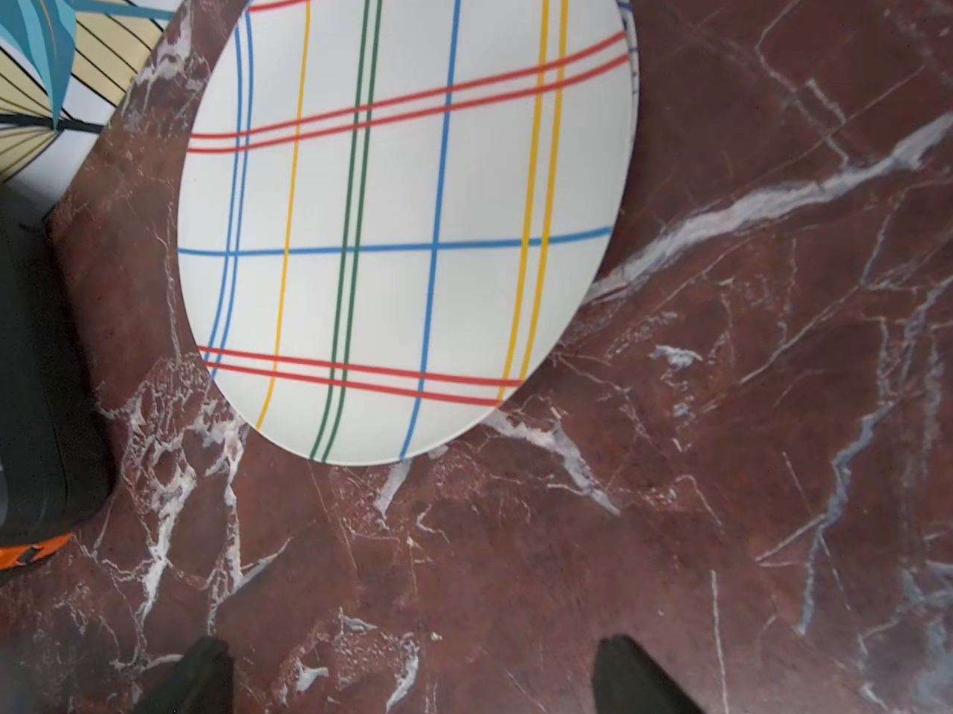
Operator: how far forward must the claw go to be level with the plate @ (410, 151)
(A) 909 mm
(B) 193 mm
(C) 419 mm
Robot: B
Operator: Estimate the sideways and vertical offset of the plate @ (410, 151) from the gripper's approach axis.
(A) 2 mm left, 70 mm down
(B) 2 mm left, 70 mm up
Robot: B
